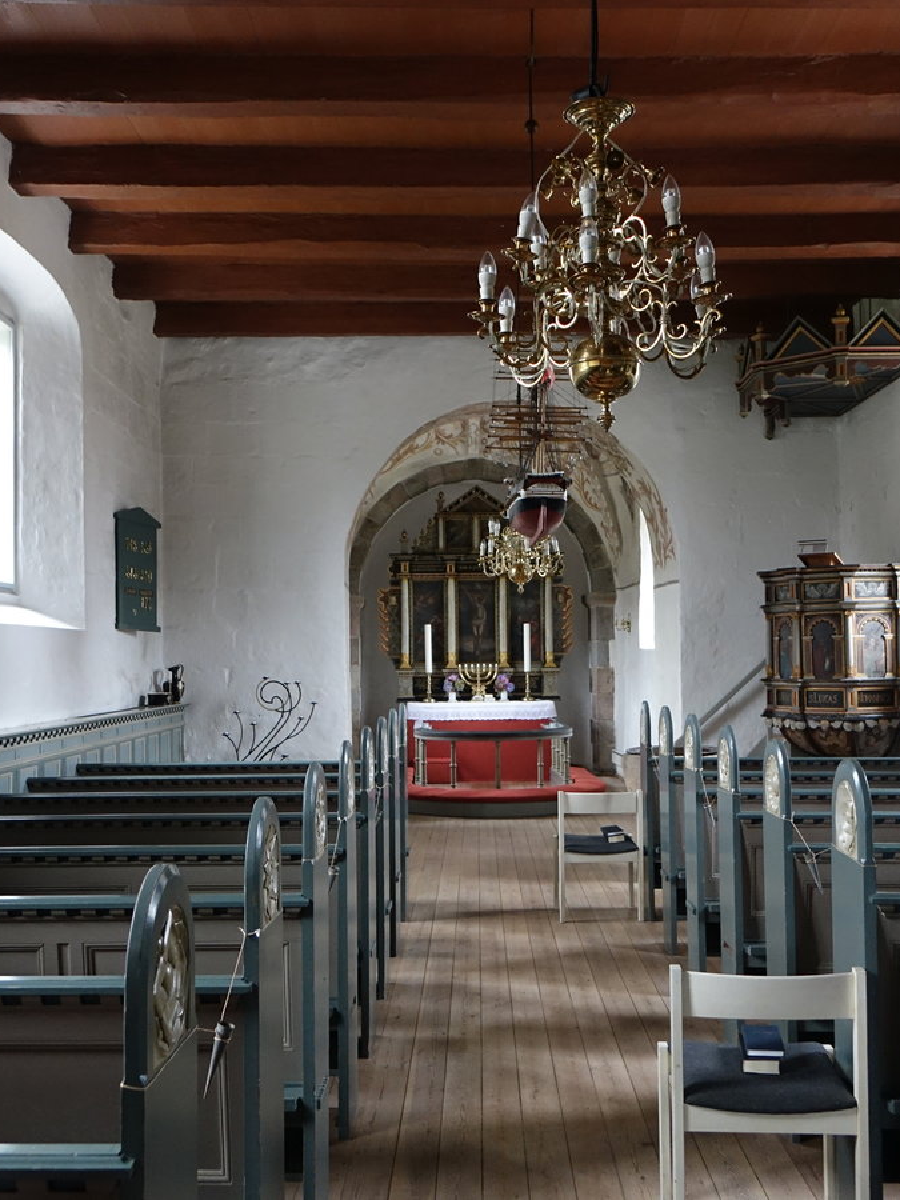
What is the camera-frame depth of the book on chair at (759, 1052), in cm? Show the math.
Edge pixels: (762, 1024), (762, 1075)
Actual size across the view ~ 12.0 cm
Size in the image = 1075 - 1024 = 51 px
Focal length ~ 1170 px
Distance = focal length * actual size / size in the image = 1170 * 12.0 / 51 = 275.3 cm
